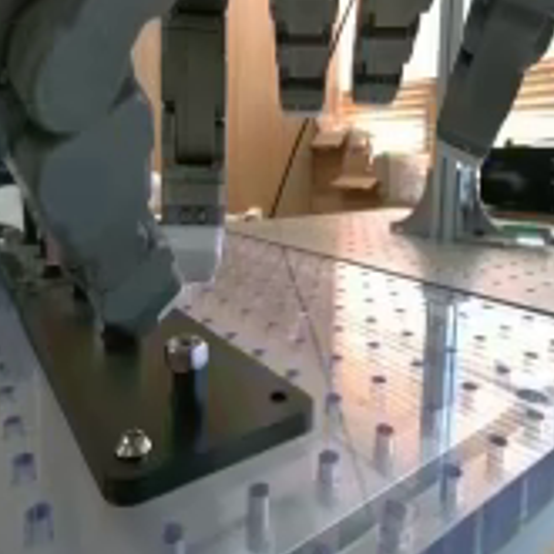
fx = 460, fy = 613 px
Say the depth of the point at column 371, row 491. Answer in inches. 4.8
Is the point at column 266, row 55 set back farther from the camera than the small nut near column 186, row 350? Yep
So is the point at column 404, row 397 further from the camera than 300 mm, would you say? Nope
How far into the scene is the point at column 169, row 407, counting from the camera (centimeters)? 14.4
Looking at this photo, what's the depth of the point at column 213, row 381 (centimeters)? 16.2
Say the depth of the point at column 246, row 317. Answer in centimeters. 25.0
